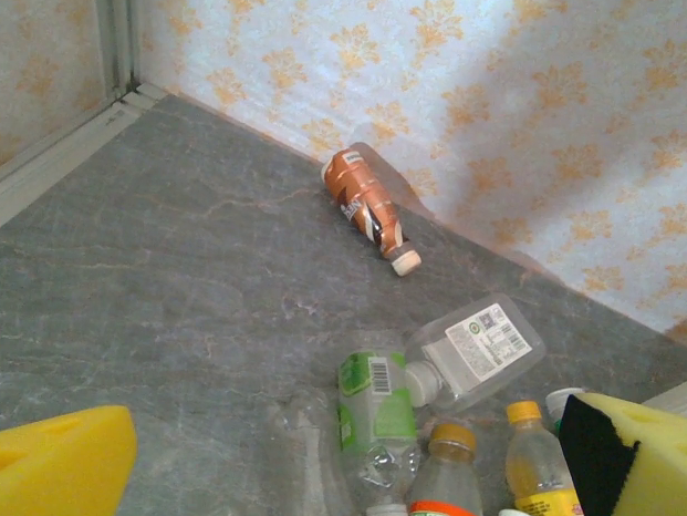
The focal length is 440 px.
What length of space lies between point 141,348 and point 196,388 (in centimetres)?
6.0

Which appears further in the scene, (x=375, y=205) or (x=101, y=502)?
(x=375, y=205)

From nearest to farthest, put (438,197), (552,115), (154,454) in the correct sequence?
(154,454) < (552,115) < (438,197)

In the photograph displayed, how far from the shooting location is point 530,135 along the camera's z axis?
0.491 metres

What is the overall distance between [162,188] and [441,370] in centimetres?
35.6

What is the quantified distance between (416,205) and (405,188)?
2.9cm

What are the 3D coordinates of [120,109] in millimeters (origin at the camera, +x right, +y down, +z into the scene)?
(-287, -191, 553)

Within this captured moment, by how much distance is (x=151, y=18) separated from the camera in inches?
21.22

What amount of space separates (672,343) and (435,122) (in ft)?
1.538

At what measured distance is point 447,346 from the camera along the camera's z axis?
0.421 metres

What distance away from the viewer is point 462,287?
54.8 centimetres

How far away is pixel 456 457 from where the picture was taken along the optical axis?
1.205ft

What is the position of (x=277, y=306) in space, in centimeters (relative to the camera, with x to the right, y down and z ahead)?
(-6.8, 4.9, 44.5)

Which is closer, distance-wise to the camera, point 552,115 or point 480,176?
point 552,115

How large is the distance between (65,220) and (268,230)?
0.202 metres

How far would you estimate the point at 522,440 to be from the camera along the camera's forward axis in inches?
15.93

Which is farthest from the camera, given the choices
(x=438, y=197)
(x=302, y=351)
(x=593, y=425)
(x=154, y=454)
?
(x=438, y=197)

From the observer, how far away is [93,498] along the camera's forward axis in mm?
82

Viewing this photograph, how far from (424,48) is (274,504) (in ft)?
1.507

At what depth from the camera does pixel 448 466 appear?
0.359 m

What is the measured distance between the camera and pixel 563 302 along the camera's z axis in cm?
59.3

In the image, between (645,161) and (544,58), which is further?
(645,161)

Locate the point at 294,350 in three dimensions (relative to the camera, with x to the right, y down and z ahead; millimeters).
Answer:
(-47, 90, 423)
